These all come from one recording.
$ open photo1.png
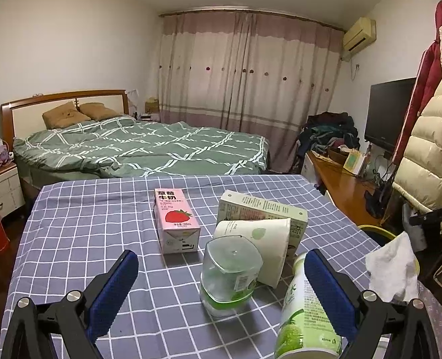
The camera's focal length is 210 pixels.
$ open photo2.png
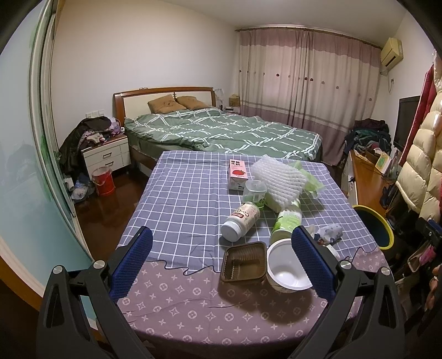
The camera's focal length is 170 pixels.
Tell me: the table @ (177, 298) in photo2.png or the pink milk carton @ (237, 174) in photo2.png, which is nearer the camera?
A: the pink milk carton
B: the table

B

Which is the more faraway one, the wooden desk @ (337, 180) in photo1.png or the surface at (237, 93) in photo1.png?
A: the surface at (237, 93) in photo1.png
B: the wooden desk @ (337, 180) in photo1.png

A

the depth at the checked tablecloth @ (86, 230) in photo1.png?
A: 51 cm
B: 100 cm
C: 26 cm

C

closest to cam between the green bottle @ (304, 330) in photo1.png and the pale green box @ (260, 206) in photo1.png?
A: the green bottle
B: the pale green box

A

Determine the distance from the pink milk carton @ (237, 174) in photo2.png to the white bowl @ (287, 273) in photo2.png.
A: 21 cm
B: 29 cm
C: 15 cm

B

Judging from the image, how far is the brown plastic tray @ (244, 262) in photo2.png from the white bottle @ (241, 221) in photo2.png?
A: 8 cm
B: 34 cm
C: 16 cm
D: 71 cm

A

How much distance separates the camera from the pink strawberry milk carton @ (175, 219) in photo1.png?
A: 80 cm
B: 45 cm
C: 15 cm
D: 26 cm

D

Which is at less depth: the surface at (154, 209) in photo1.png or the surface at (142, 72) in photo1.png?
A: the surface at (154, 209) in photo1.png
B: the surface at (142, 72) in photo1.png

A

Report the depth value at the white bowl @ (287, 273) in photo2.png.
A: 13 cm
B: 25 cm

B

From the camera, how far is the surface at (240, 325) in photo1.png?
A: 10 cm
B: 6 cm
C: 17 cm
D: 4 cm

C

